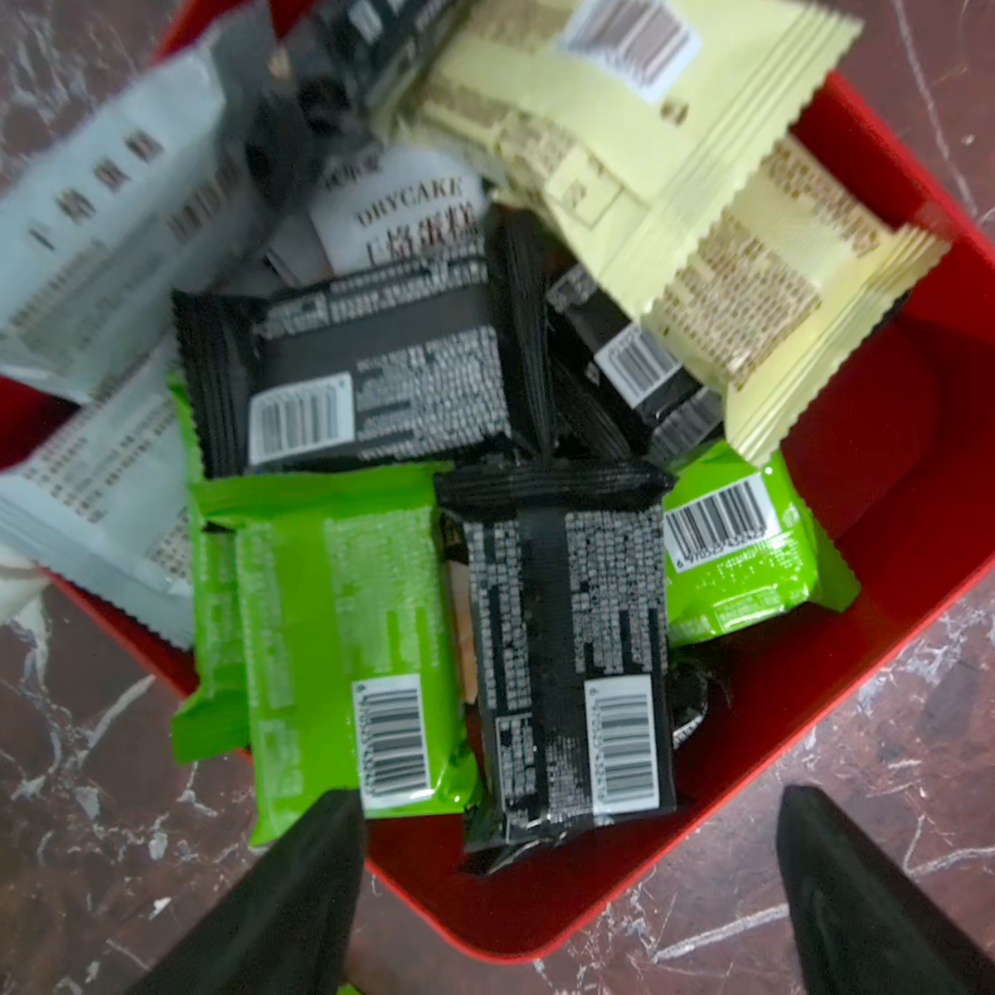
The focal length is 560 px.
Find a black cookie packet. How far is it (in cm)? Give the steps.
Pixel: (390, 364)
Endpoints: (182, 357), (545, 330)
Apparent size = sqrt((545 - 182)^2 + (357 - 330)^2) = 364 px
True size: about 8.6 cm
Distance = focal length * true size / apparent size = 560 * 8.6 / 364 = 13.2 cm
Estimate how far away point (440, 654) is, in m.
0.126
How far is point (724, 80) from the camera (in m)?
0.093
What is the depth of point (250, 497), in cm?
11.8
